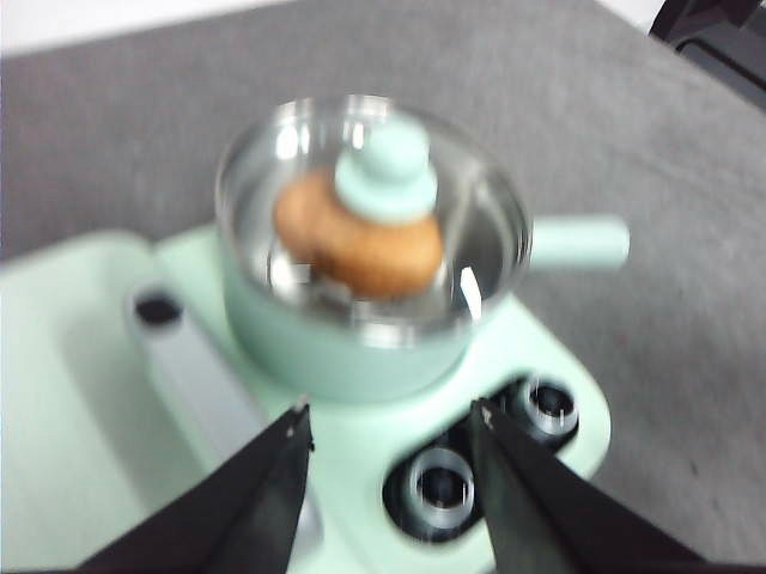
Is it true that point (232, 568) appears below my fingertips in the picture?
yes

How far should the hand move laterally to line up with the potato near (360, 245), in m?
left by 0.016

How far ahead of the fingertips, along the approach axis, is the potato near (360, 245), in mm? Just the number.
146

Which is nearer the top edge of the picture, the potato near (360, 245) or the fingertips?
the potato near (360, 245)

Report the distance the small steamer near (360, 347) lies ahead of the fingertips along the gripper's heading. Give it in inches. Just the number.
3.9

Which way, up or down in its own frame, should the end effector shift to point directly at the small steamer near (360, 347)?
down

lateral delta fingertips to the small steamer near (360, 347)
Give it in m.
left by 0.014

